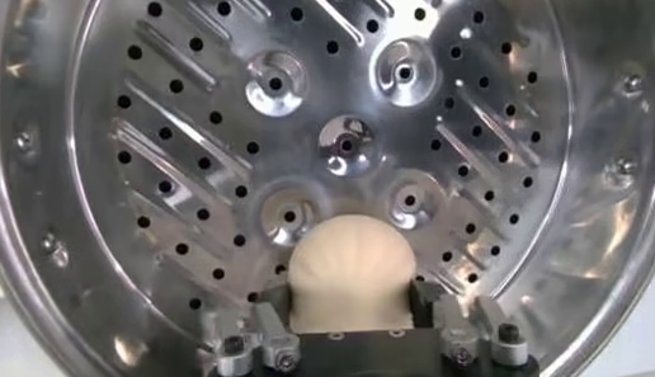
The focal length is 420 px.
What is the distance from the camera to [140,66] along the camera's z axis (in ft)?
0.68

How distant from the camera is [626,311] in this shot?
0.20 m

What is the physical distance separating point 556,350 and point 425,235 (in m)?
0.09

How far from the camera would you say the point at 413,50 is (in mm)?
230

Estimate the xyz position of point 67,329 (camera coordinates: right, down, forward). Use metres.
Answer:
(-0.101, 0.055, 0.161)

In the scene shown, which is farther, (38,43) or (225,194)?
(225,194)

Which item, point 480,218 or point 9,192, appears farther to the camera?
point 480,218

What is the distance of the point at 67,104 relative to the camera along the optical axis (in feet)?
0.63

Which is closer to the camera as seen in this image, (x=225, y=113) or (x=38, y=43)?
(x=38, y=43)

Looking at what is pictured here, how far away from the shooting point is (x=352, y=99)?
0.756 feet

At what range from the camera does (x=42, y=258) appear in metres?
0.16

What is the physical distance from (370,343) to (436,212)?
0.12 meters

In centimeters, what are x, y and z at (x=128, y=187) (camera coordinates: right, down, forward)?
(-10.4, -0.1, 21.9)

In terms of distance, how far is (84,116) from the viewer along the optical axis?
20.1cm

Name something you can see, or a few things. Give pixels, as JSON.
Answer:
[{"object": "baozi", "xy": [352, 274]}]

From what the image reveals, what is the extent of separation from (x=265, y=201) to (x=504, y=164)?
147mm

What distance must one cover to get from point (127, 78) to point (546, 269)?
258 millimetres

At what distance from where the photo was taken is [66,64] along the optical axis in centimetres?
18.8
